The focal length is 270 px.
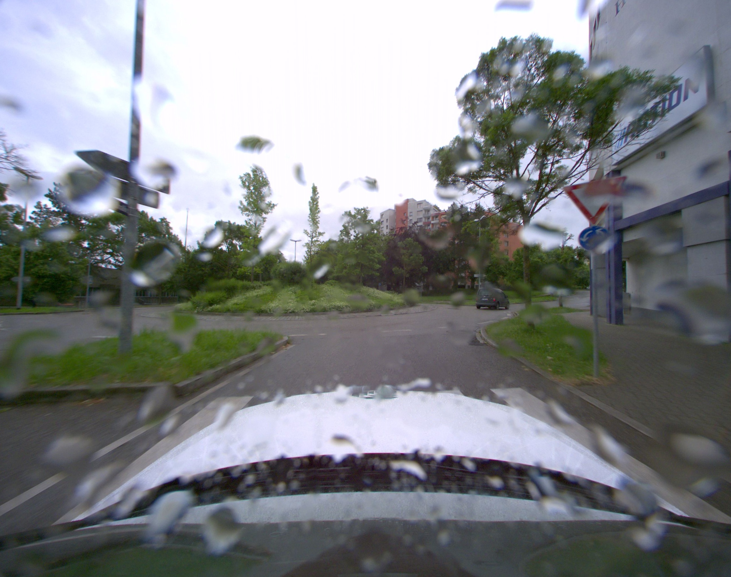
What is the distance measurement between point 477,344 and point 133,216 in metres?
8.10

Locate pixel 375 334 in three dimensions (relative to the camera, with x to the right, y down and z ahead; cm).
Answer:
(16, 155, 897)

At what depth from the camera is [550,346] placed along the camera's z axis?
6.66m

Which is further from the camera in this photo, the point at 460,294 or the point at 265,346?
the point at 460,294

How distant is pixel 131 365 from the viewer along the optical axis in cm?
436

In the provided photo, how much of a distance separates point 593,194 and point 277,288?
65.3 ft

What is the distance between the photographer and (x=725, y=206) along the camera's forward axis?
821 centimetres

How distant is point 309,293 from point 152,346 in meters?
14.1

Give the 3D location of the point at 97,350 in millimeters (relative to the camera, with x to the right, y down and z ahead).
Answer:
(-4958, 1133, 4956)

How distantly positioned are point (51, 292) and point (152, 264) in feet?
31.6

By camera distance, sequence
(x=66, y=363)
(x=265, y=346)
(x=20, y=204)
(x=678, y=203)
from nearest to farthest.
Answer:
(x=66, y=363), (x=265, y=346), (x=678, y=203), (x=20, y=204)

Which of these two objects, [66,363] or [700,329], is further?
[700,329]

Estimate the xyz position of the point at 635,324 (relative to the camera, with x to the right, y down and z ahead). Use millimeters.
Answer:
(11504, 1631, 11882)

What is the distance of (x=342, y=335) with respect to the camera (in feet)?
28.4

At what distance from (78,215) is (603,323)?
187 ft

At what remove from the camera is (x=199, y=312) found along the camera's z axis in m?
16.6

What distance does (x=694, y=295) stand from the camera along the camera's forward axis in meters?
9.07

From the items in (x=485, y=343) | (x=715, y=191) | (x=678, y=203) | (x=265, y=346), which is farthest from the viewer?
(x=678, y=203)

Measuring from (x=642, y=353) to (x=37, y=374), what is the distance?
449 inches

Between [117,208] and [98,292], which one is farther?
[98,292]

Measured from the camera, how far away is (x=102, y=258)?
1501 inches

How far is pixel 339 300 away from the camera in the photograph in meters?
18.2

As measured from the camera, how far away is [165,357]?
15.2 ft
